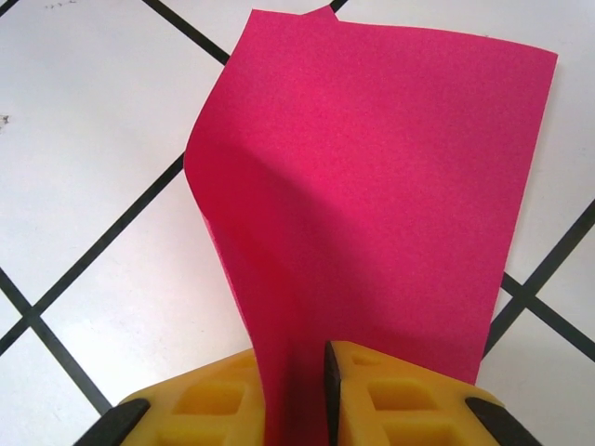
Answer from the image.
> i need the depth for the sheet at (x=390, y=186)
Approx. 0.102 meters.
> Quick one: depth of the spot at pixel (x=143, y=265)?
Approx. 0.110 meters.
> What is the Euclidean distance between the sheet at (x=390, y=186) and the spot at pixel (x=310, y=420)?
Approx. 0.065 meters.
> Compute the norm of the vector from the spot at pixel (x=479, y=201) to the spot at pixel (x=307, y=386).
Approx. 0.067 meters.
